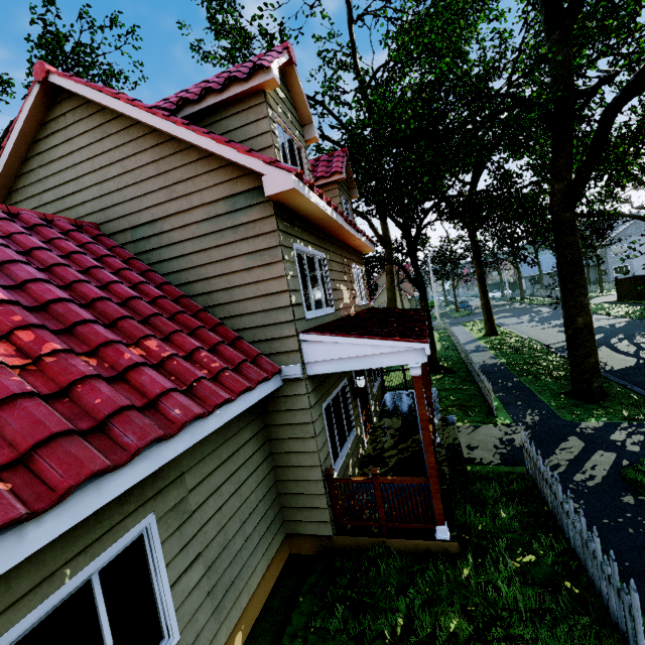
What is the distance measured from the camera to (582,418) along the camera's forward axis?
8969 mm

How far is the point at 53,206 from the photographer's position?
6.66 meters

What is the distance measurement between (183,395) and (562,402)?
11.6 meters

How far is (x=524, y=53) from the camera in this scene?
61.8 feet

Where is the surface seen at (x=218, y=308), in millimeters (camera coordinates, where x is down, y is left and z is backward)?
(-243, 1861, -5754)

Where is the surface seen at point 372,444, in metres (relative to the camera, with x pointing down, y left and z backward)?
(3.28, -1.34, -8.65)

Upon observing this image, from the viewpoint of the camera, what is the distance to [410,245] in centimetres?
1639

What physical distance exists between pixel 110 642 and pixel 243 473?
223 cm

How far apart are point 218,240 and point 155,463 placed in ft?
12.6

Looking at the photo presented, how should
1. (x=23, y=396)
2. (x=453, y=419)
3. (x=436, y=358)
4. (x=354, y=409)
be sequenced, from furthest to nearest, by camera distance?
(x=436, y=358) > (x=453, y=419) > (x=354, y=409) > (x=23, y=396)

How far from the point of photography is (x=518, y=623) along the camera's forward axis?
392 centimetres

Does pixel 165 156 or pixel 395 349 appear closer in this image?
pixel 395 349

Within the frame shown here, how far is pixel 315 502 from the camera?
18.2ft

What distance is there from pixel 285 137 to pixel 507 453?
28.9ft

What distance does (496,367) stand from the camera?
1566 centimetres

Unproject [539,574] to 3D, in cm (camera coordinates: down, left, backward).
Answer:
(362, -311, -462)

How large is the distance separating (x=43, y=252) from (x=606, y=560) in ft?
26.4

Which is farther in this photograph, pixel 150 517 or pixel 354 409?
pixel 354 409

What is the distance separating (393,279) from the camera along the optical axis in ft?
105

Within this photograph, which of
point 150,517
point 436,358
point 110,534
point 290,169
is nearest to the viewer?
point 110,534

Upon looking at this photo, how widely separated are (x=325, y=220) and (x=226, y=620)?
6763 millimetres

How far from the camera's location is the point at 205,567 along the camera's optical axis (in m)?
3.87

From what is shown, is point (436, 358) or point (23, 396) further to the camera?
point (436, 358)
